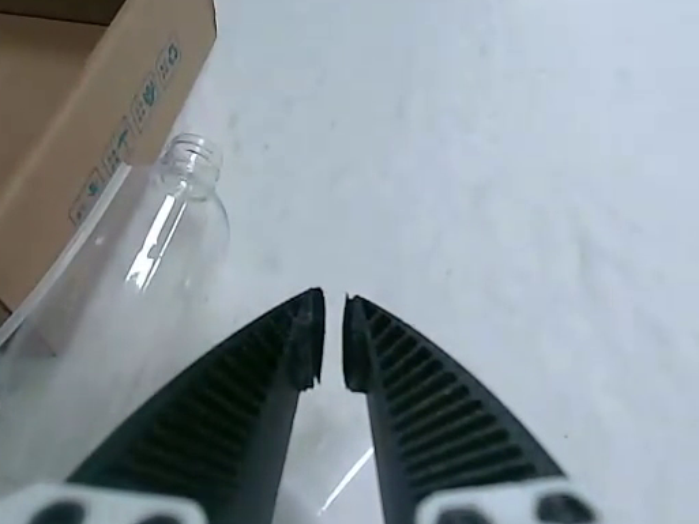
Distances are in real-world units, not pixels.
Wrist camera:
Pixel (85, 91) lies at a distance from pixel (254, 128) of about 7 centimeters.
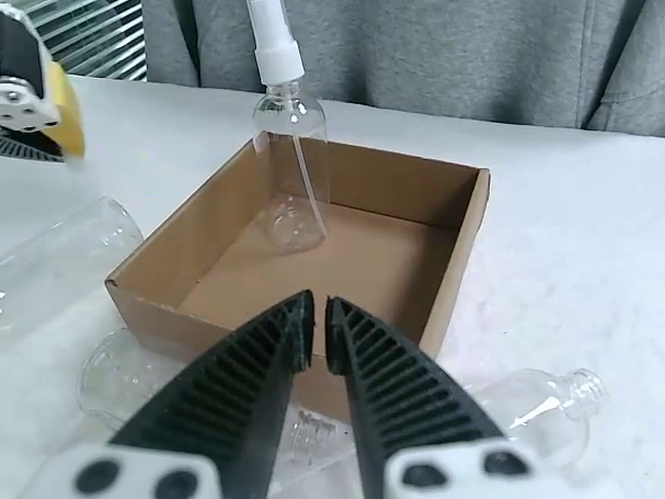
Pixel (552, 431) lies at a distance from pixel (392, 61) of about 31 centimeters.
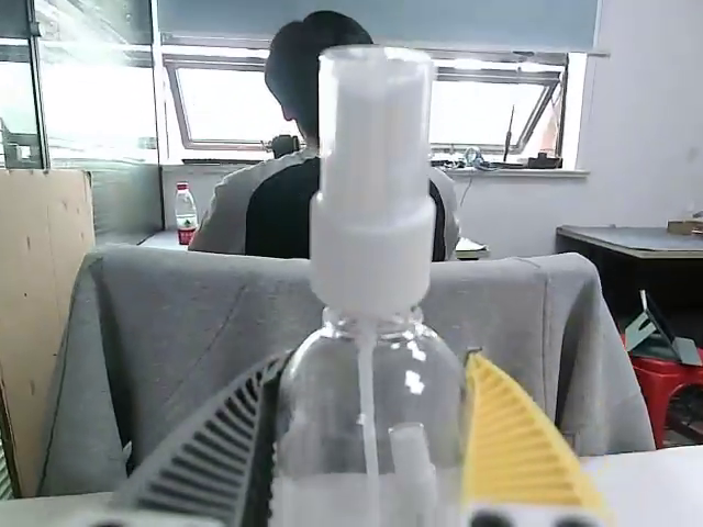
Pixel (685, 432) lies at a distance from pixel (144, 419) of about 156 centimeters.
